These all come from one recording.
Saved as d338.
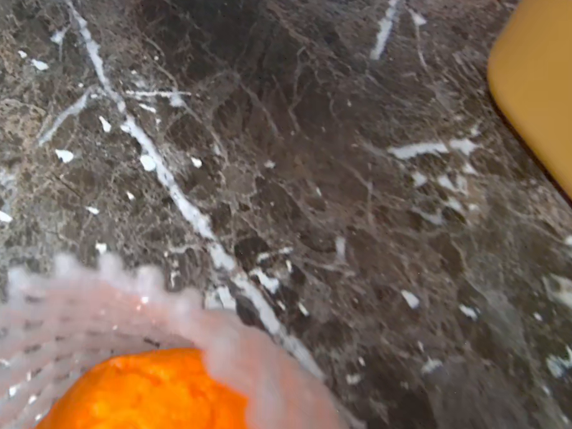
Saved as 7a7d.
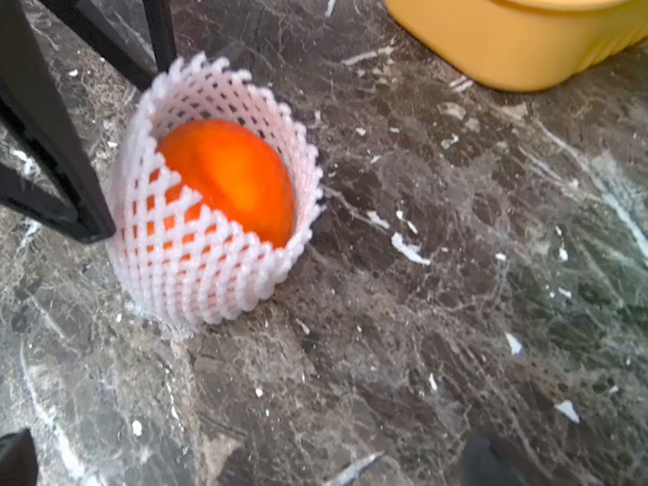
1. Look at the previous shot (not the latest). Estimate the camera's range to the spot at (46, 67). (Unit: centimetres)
18.1
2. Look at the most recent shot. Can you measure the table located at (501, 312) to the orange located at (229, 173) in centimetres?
13.8
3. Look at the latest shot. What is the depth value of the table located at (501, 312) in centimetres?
21.6
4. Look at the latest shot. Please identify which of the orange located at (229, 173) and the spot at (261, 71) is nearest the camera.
orange located at (229, 173)
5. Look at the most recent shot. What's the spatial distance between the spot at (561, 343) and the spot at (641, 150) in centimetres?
13.0
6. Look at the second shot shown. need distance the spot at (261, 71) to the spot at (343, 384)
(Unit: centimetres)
20.1
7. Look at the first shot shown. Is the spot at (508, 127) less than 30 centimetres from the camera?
Yep
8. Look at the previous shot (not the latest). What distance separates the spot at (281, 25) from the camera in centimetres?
23.0
